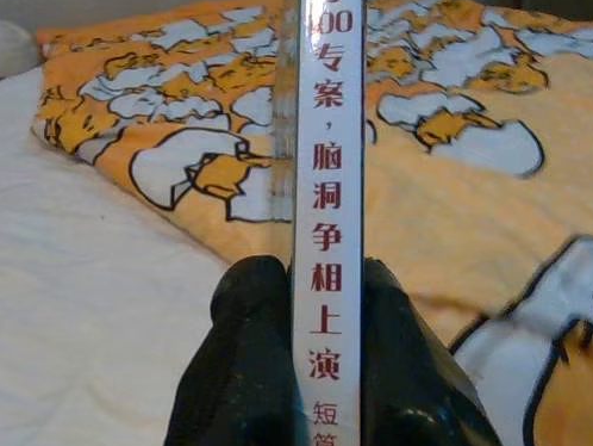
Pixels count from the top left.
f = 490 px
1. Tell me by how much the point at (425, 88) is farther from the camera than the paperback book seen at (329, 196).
Approximately 619 mm.
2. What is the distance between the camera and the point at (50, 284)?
Close to 434 mm.
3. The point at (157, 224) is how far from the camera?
Depth: 495 mm.
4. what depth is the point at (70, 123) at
627 mm from the camera.
